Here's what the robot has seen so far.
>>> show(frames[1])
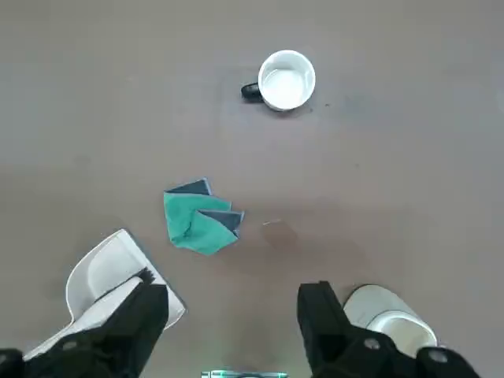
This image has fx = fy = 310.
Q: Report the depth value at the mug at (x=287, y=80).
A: 57.8 cm
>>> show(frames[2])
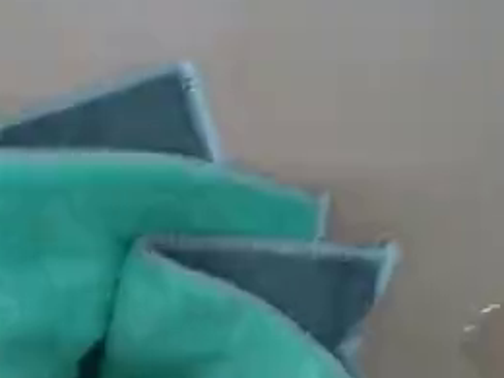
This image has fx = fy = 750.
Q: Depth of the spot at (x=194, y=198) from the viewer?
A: 27.8 cm
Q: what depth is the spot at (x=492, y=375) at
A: 31.8 cm
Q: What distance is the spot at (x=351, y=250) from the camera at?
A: 29.4 cm
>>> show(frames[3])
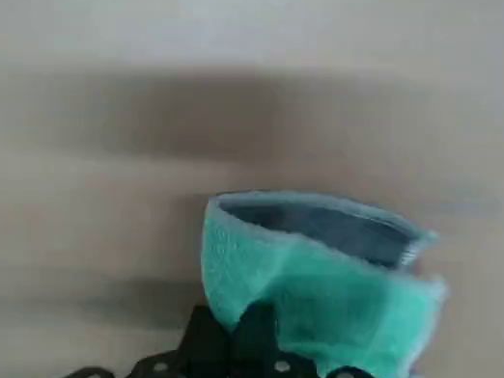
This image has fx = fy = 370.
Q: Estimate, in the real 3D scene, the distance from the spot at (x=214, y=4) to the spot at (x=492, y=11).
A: 10.2 cm
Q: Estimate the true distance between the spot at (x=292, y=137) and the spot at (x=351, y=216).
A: 4.1 cm
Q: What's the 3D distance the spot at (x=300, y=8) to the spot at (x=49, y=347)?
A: 19.5 cm
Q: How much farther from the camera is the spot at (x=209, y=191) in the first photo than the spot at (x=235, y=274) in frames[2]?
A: 34.2 cm
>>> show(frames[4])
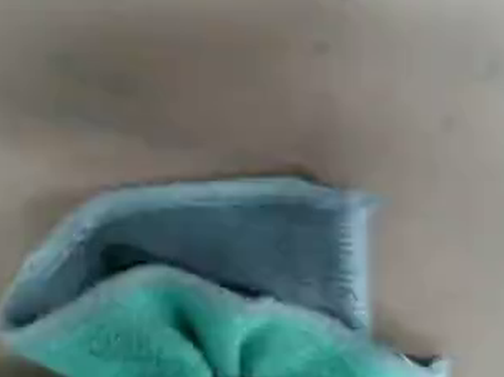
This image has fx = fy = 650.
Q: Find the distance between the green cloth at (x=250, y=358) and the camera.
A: 13.7 cm
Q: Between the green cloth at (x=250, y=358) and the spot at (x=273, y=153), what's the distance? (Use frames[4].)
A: 4.5 cm
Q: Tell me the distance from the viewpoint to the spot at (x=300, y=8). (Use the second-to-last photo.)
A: 13.5 cm
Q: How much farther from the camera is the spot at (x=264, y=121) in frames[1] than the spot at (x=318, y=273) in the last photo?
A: 44.9 cm
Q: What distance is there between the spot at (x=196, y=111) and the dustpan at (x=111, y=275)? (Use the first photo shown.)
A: 39.4 cm
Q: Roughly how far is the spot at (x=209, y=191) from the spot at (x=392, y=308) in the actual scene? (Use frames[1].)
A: 40.8 cm
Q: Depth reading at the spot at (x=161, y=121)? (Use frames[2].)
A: 27.5 cm
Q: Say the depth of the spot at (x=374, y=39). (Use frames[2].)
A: 28.4 cm
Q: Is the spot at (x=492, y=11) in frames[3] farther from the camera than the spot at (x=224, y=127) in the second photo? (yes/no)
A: No
